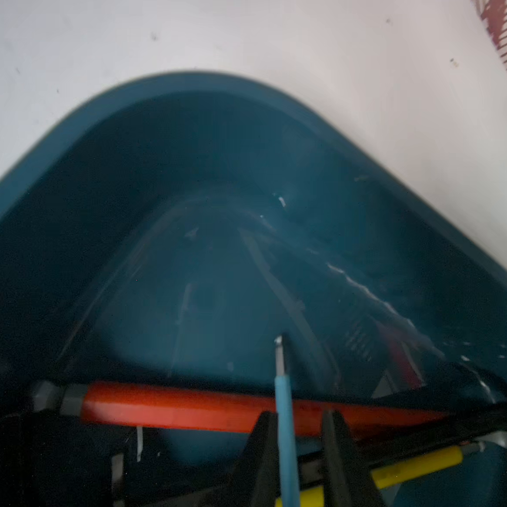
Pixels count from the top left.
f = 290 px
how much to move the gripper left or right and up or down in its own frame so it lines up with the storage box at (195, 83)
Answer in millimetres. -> Left by 27 millimetres; up by 92 millimetres
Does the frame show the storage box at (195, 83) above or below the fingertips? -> Above
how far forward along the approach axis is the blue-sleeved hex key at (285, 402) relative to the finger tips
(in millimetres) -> 11 millimetres
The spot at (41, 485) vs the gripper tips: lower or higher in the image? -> Lower
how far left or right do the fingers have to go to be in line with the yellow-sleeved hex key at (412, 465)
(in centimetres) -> Right by 5 centimetres
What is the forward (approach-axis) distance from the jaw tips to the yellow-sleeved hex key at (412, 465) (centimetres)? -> 2 centimetres
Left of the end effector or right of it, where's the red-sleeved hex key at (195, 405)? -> Left
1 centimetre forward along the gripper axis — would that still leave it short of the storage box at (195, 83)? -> Yes
